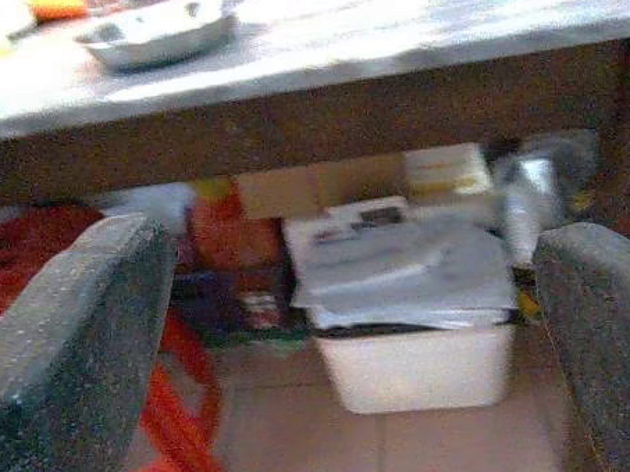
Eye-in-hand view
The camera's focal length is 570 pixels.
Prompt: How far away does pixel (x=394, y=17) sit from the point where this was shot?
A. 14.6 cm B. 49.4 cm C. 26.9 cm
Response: B.

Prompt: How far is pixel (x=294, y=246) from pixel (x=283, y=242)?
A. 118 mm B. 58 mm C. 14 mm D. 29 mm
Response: B.

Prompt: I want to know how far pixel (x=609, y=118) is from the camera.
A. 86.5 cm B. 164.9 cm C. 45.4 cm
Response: C.

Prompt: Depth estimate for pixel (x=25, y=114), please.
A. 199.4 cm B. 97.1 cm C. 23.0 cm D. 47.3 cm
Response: D.

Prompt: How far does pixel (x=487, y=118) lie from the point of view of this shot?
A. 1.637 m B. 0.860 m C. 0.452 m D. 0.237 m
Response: C.

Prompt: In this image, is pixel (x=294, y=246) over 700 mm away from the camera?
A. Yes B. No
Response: A.

